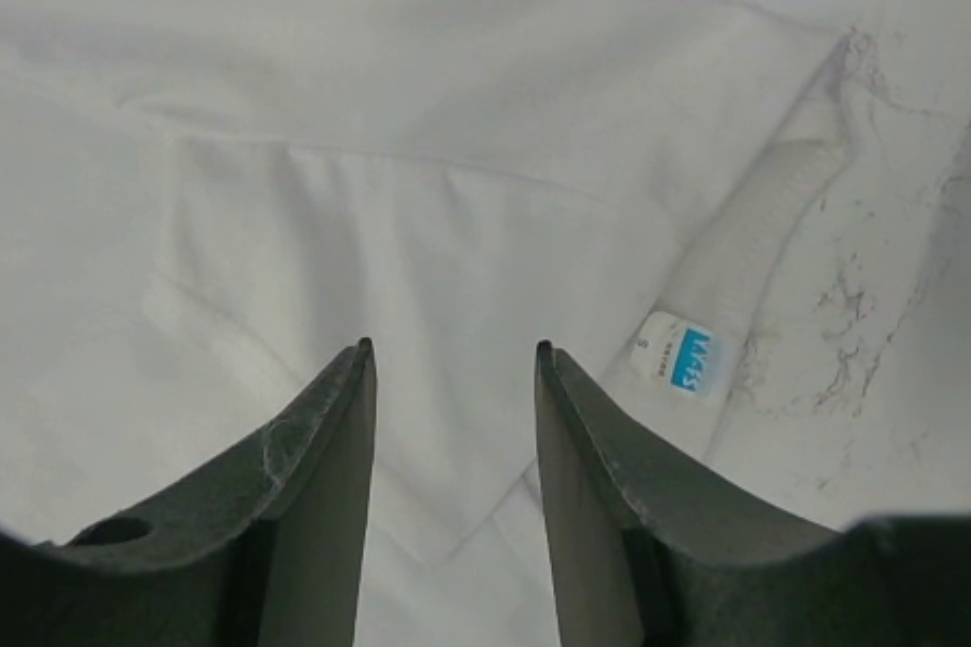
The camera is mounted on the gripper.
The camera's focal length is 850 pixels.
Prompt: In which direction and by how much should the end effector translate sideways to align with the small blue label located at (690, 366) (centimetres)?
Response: Around 8.3 cm right.

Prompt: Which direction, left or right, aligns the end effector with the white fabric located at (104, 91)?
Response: Left, judging by the image.

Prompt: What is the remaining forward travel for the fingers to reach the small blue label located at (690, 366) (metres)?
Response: Approx. 0.081 m.

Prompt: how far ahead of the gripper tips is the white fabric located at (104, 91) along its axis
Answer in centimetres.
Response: Approximately 16.0 cm.

